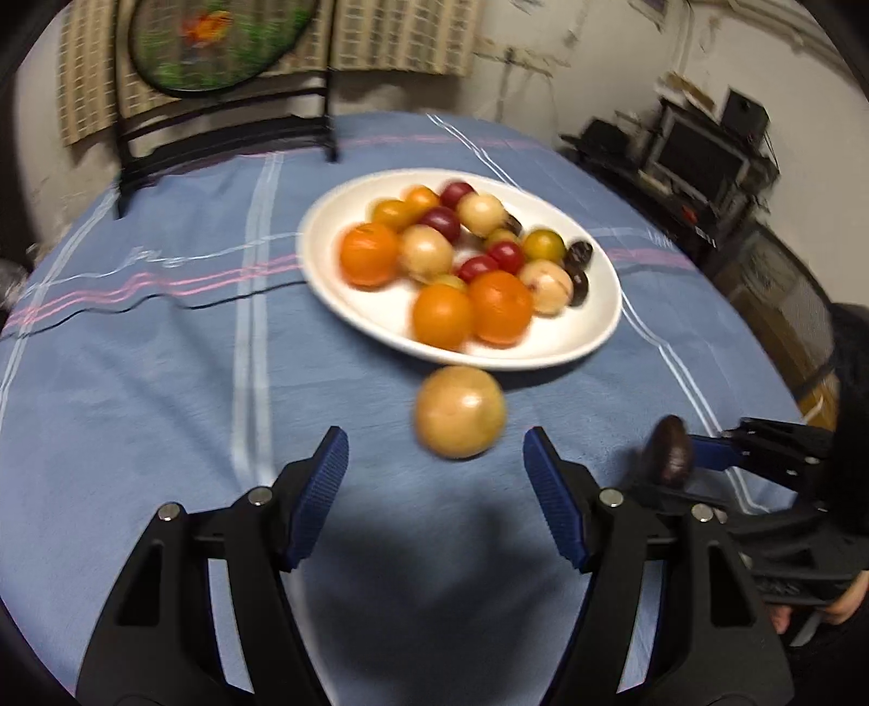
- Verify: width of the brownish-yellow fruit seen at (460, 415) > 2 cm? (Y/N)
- Y
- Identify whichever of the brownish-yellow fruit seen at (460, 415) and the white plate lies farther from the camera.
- the white plate
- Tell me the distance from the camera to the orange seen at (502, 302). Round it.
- 19 cm
